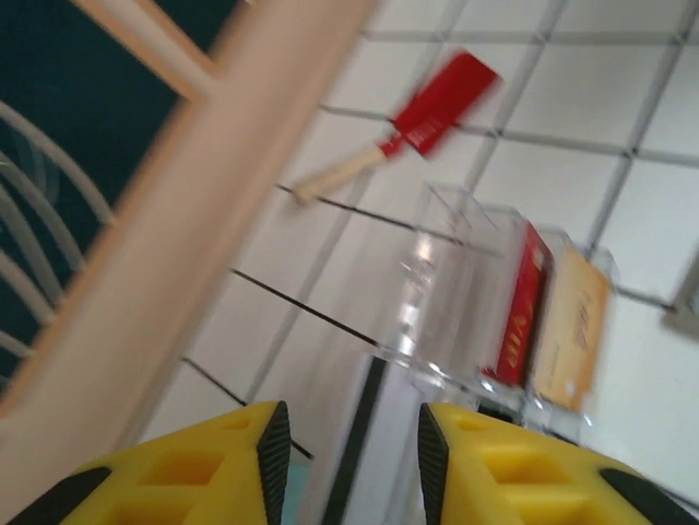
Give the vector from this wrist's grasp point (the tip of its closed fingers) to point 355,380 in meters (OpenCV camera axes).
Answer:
(0.003, 0.022, 0.118)

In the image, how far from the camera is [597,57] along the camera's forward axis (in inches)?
13.48

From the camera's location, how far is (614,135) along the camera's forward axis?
12.32 inches

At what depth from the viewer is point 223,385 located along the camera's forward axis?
39.6 centimetres

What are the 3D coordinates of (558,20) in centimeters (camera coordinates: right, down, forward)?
(18.4, -21.3, 37.3)

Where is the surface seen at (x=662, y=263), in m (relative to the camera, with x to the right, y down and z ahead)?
(0.198, -0.001, 0.269)

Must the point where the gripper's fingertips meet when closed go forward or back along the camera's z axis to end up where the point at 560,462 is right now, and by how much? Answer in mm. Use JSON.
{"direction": "back", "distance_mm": 28}

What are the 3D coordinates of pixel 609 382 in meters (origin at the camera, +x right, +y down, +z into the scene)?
(0.158, 0.071, 0.258)

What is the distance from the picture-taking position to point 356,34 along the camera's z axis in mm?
493

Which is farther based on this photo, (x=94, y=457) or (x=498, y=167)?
(x=94, y=457)

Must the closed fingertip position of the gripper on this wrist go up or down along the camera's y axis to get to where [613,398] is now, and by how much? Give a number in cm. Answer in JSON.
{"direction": "down", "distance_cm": 4.5}

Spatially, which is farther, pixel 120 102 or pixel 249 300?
pixel 249 300

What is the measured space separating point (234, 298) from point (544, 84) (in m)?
0.339

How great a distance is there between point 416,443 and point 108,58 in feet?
1.175

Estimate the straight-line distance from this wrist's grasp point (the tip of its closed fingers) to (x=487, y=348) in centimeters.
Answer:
15.0

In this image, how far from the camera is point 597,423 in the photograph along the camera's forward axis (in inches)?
9.97

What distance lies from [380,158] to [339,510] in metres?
0.285

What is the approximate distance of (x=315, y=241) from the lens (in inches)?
16.06

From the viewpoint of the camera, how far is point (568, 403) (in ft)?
0.786

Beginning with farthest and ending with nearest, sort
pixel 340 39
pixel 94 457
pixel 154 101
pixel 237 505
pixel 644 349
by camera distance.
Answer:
pixel 340 39, pixel 94 457, pixel 154 101, pixel 644 349, pixel 237 505

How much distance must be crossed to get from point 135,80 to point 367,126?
21.1 cm

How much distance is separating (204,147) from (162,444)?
1.290 feet

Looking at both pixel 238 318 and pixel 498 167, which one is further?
pixel 238 318

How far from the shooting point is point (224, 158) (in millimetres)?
438

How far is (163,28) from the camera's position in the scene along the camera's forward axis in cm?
36.1

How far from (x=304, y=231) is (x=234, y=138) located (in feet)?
0.403

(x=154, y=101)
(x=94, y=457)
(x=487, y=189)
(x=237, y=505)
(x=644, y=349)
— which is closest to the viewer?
(x=237, y=505)
